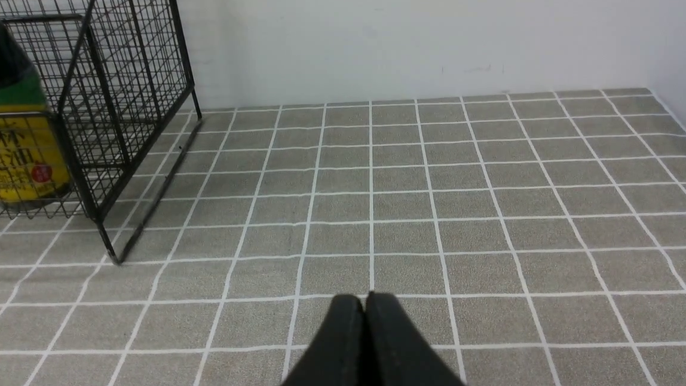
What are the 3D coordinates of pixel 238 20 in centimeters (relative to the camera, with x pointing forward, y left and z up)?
(54.0, 10.5, 17.3)

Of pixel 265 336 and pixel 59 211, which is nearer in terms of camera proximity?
pixel 265 336

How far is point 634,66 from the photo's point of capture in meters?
0.577

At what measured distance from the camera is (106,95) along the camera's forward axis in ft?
1.278

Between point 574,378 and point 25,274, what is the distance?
0.394 metres

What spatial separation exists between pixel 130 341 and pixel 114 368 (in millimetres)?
20

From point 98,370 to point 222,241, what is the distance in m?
0.125

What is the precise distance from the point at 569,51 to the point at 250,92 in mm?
339

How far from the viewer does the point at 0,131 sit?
33.6 centimetres

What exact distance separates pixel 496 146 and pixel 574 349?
1.330ft

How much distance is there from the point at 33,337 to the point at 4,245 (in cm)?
11.1

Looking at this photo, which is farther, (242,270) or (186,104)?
(186,104)

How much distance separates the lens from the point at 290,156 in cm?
50.5

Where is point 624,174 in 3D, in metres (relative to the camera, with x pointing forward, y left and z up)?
(0.458, -0.235, 0.016)

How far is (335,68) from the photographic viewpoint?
0.573 meters

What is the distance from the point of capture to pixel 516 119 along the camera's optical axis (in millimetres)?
544

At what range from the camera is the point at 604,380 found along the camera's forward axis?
10.6cm

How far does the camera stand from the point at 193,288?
36.4 cm

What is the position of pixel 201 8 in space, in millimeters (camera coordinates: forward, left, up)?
(532, 139, 182)

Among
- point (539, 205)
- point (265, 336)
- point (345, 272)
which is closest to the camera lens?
point (265, 336)

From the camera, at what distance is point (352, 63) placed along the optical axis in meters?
0.570

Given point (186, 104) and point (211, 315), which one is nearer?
point (211, 315)

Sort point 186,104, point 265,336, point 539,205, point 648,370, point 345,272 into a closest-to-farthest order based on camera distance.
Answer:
point 648,370
point 265,336
point 345,272
point 539,205
point 186,104
